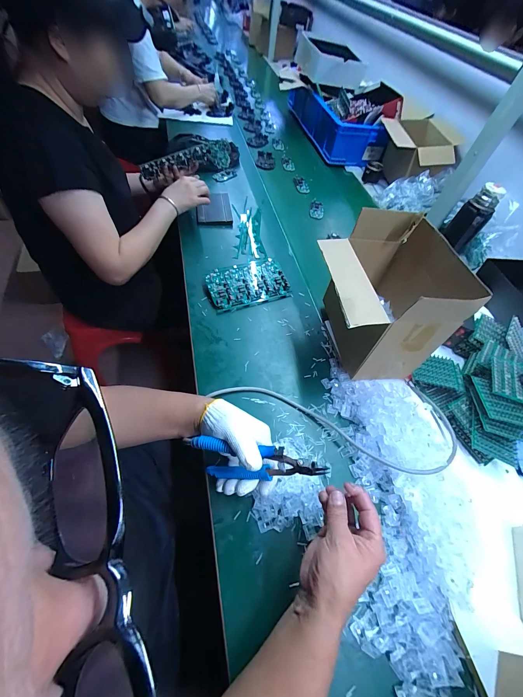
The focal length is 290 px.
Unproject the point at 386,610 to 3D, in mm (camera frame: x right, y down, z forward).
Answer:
(164, 344, 384)

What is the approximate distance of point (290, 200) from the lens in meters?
1.015

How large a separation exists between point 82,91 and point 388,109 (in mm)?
1011

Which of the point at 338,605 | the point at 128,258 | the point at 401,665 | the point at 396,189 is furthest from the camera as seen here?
the point at 396,189

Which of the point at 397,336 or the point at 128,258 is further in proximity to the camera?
the point at 128,258

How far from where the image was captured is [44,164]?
521mm

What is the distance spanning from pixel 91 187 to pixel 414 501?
2.595ft

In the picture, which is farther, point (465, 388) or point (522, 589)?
point (465, 388)

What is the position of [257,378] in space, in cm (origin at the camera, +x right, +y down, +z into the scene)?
(-0.8, 5.8, 56.6)

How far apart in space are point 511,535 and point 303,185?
1.045 m

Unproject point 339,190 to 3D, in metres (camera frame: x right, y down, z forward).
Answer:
(0.297, -0.603, 1.120)

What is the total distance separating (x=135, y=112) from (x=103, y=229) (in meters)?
0.864

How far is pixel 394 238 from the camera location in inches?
22.92

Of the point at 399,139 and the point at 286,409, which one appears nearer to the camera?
the point at 286,409

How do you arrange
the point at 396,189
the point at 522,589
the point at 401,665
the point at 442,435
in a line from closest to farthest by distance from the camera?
the point at 401,665, the point at 522,589, the point at 442,435, the point at 396,189

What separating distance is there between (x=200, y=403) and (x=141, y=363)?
62.2cm

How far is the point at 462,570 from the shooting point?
0.403 meters

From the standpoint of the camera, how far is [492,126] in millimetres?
675

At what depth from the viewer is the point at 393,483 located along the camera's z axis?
18.21 inches

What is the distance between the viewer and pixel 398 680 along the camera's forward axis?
0.355 meters

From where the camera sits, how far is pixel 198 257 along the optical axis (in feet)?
2.373

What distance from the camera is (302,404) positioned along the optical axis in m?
0.551

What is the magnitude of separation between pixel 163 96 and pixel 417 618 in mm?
1545
